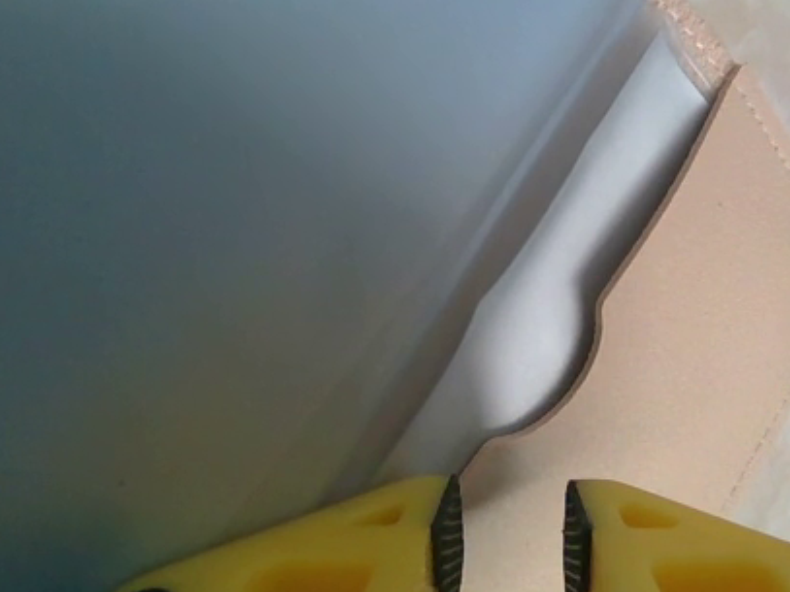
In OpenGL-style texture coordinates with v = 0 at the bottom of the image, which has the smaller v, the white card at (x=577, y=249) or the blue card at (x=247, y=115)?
The white card
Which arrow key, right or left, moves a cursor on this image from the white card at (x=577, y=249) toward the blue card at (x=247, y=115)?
Left
